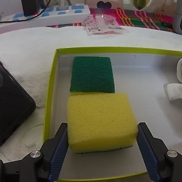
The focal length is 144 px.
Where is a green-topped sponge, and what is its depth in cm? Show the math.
Position in the image: (92, 75)
Opposite edges: (71, 74), (113, 75)
Size in pixels = √((113 - 71)² + (75 - 74)²) = 42 px
True size ≈ 4.5 cm
Distance = focal length · true size / size in pixels = 144 · 4.5 / 42 = 15.4 cm
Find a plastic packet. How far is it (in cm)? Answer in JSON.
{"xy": [103, 26], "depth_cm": 27.8}
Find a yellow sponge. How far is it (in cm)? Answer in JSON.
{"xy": [101, 121], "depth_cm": 11.6}
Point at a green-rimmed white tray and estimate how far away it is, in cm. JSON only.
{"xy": [149, 75], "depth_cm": 19.9}
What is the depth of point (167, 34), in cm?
32.1
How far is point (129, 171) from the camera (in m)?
0.119
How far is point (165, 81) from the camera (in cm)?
19.5
